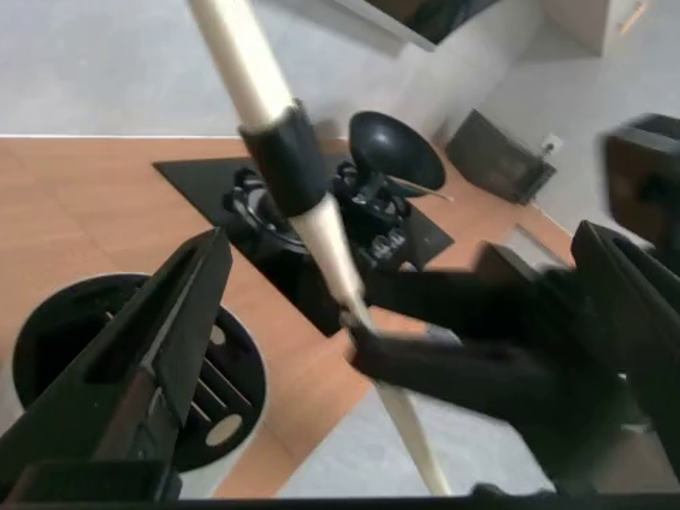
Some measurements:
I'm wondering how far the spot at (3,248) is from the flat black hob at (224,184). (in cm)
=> 41 cm.
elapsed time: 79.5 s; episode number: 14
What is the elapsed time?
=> The elapsed time is 79.5 s.
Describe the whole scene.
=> The view is tilted and shows a kitchen-like area with a light wood-coloured counter, a black stove and a dark wok. A pale stick with a black band crosses the middle of the picture, and dark gripper parts fill the lower left and right. A round black item with slots and holes is at the left, and the wall behind is pale grey.
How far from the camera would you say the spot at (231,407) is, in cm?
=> 27 cm.
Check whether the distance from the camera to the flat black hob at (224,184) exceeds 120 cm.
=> No.
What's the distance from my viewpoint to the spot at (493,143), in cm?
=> 166 cm.
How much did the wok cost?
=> Can't tell from the photo.
